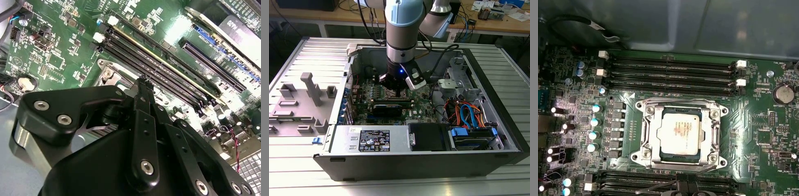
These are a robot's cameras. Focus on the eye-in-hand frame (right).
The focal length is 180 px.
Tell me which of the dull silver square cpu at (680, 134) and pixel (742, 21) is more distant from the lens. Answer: dull silver square cpu at (680, 134)
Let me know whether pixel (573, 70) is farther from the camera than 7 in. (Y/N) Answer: Y
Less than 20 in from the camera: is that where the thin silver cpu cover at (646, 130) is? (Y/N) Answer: Y
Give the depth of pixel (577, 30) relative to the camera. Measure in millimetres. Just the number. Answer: 178
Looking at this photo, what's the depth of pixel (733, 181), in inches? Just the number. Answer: 7.1
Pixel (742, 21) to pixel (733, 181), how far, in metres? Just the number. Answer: 0.151
